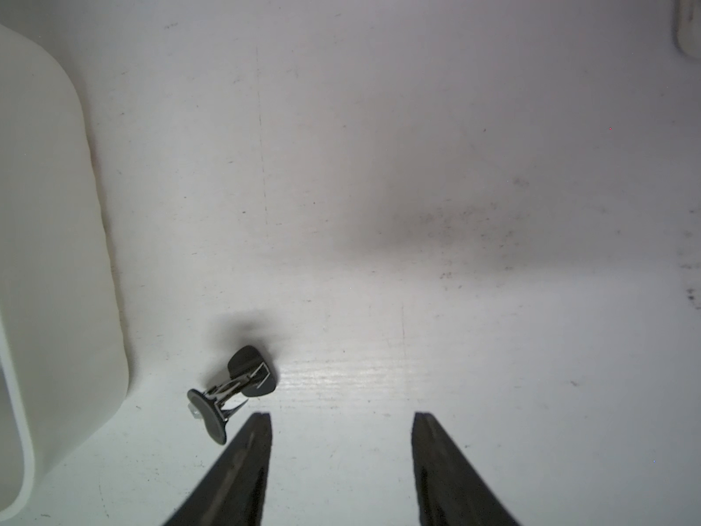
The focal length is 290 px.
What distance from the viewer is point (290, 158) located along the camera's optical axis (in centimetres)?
14.9

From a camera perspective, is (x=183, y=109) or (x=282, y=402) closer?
(x=183, y=109)

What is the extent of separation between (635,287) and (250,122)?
19.4 cm

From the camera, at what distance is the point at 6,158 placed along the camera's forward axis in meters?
0.12

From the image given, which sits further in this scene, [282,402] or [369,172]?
[282,402]

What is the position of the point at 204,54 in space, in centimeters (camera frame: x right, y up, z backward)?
(-7.5, 9.9, -14.5)

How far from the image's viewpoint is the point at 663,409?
5.80 inches

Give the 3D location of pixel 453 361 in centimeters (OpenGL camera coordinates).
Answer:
(5.3, -4.8, -15.6)

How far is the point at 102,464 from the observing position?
8.14 inches

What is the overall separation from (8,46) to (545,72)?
0.777 ft

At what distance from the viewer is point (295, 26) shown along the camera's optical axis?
0.14 metres

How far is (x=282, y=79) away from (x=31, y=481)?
214mm

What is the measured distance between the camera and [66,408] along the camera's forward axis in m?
0.14

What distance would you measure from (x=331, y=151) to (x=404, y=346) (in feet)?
0.33

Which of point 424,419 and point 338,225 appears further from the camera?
point 338,225

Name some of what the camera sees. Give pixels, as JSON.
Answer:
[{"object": "black drive", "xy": [238, 387]}]

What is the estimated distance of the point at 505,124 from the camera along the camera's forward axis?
135mm

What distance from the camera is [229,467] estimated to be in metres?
0.07
